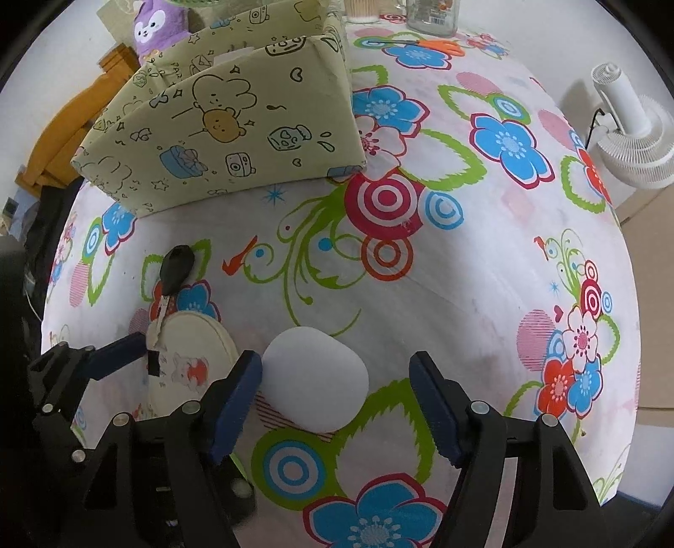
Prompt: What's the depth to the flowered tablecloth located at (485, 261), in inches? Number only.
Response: 5.3

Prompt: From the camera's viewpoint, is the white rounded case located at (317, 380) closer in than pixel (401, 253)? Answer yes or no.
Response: Yes.

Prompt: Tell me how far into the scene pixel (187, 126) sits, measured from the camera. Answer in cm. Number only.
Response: 9.9

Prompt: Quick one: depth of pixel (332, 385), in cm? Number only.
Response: 11.1

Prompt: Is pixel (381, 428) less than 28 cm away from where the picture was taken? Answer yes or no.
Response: Yes.

